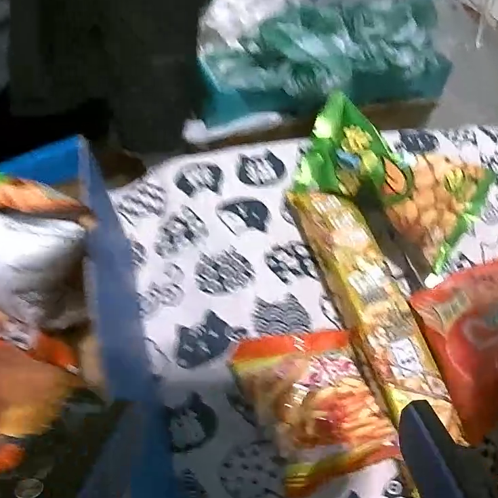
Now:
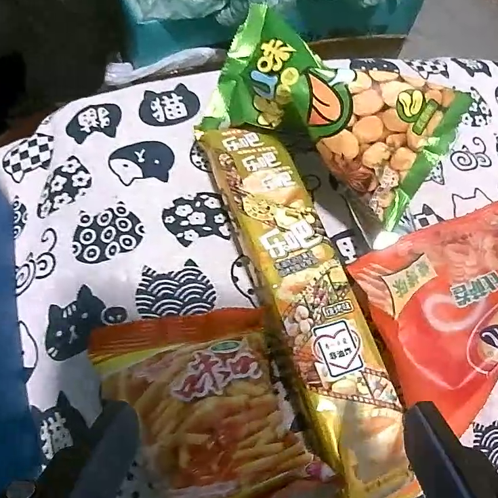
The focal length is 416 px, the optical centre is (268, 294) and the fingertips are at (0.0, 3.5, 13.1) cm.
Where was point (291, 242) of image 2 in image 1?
[369, 281]
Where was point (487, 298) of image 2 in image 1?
out of view
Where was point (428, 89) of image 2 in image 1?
[466, 166]
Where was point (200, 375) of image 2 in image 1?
[318, 372]
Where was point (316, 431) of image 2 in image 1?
[392, 415]
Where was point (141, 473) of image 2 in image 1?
[266, 449]
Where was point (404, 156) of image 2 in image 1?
[448, 217]
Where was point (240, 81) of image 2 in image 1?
[325, 156]
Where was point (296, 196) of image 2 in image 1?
[370, 247]
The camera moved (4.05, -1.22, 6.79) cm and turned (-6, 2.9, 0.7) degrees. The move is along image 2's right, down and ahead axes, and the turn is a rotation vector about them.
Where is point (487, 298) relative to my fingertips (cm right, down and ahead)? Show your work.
Match in image 1: out of view, so can't triangulate
Depth ≈ 19.5 cm
Right of the camera ≈ 11.4 cm
Down from the camera ≈ 0.2 cm
Offset = (right, down, depth) − fingertips = (11.4, 0.2, 19.5) − (0.0, 3.5, 13.1) = (11.4, -3.3, 6.4) cm
Between the fingers? no
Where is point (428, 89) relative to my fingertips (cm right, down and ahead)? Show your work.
Match in image 1: (466, 166)
Lens distortion: too large to triangulate
Depth ≈ 17.2 cm
Right of the camera ≈ 7.7 cm
Down from the camera ≈ -9.9 cm
Offset = (right, down, depth) − fingertips = (7.7, -9.9, 17.2) − (0.0, 3.5, 13.1) = (7.7, -13.4, 4.1) cm
Between the fingers? no
